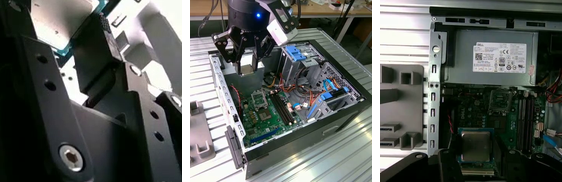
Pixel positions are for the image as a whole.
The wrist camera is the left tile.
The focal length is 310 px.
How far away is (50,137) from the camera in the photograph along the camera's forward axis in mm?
69

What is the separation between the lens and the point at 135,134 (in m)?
0.097

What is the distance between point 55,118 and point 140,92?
0.160 ft

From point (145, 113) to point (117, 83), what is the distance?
0.95 inches

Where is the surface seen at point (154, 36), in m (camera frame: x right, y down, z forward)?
(0.078, -0.068, 0.396)

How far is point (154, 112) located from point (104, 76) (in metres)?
0.033

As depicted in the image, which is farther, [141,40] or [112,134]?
[141,40]

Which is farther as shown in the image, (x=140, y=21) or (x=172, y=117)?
(x=140, y=21)

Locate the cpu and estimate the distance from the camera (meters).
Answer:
(61, 14), 0.151 meters

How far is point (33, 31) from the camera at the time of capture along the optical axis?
0.103 m

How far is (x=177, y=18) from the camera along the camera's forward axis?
0.415 m

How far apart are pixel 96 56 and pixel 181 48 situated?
0.231m

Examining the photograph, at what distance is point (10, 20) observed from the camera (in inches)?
3.98

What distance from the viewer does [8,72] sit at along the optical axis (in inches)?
3.57

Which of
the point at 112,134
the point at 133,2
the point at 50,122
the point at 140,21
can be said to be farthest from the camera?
the point at 140,21

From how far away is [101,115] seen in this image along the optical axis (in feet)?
0.329

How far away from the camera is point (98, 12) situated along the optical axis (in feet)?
0.504

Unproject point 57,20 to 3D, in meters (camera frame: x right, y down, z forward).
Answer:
(-0.017, -0.035, 0.153)
